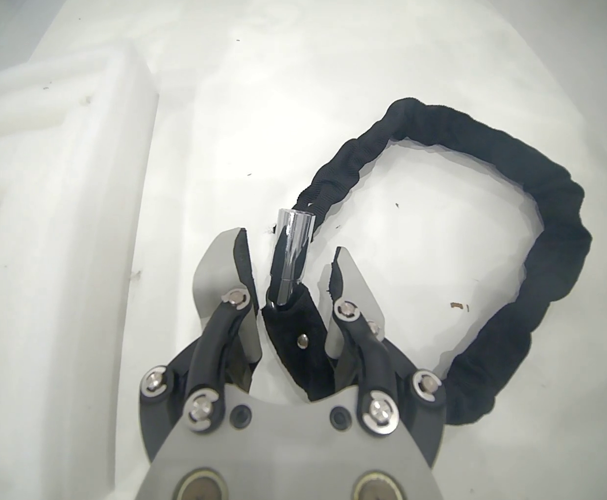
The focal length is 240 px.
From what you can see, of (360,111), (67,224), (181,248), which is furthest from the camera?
(360,111)

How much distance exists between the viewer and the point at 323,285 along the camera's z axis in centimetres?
14.7

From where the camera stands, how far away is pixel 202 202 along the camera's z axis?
16.4cm

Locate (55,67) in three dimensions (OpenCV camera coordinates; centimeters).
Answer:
(-20.0, -14.9, 15.9)

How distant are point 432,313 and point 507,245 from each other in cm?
7.8

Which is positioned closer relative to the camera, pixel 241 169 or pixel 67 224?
pixel 67 224

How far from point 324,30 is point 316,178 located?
206mm

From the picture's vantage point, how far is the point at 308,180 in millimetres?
174

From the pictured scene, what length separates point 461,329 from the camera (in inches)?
5.54

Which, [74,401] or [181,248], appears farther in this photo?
[181,248]

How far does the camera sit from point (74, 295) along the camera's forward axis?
0.342ft

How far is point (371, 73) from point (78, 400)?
31.7 cm

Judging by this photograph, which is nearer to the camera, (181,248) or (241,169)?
(181,248)

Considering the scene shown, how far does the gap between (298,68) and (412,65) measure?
113mm

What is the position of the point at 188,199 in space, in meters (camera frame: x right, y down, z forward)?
(-0.083, -0.036, 0.165)

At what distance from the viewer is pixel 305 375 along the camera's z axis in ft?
0.372

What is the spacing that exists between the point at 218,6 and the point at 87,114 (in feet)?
0.777

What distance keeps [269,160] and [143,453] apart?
199 millimetres

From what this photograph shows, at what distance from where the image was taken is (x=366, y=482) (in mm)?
47

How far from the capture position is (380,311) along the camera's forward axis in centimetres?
9.3

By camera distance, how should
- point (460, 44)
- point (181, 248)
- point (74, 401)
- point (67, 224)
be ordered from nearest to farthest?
point (74, 401) < point (67, 224) < point (181, 248) < point (460, 44)

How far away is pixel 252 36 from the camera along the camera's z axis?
0.236 m

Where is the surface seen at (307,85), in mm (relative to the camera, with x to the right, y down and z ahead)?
(4, -149, 210)
